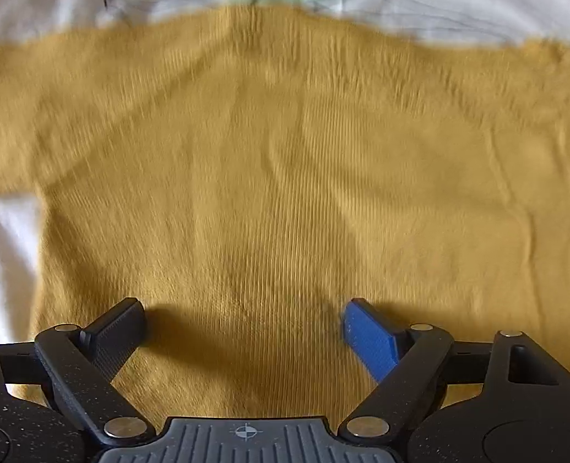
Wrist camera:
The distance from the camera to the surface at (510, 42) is twenty-four centimetres.
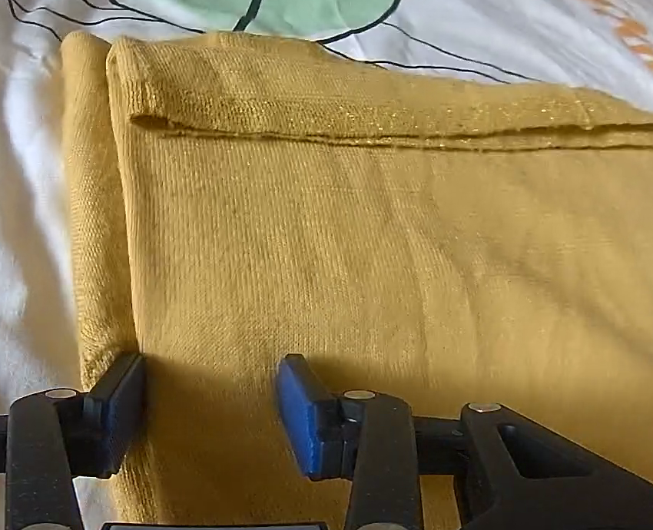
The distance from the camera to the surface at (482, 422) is ten centimetres.
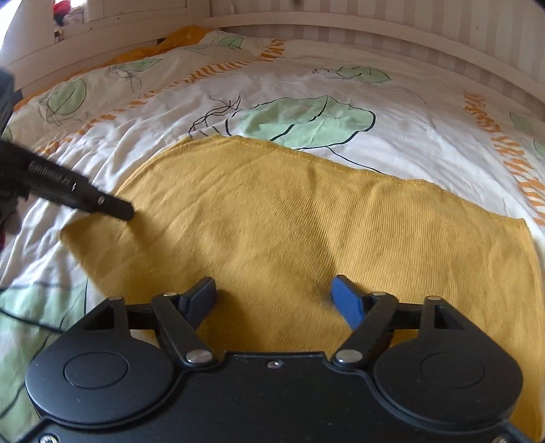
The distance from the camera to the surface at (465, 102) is sixty-four centimetres.
